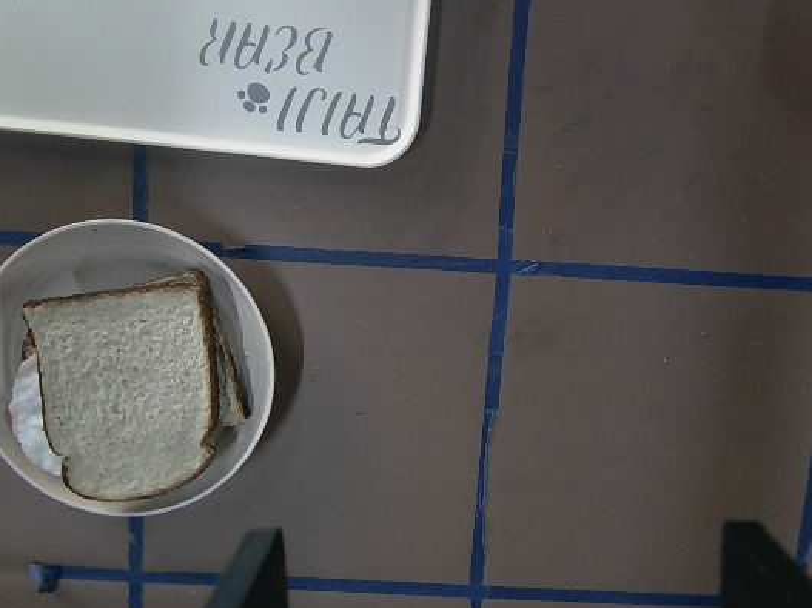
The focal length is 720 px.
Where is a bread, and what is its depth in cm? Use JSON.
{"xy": [131, 359], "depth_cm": 46.1}
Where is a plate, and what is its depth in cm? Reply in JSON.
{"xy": [97, 253], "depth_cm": 46.9}
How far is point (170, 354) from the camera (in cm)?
46.5
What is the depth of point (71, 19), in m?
0.459
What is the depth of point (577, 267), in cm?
49.1
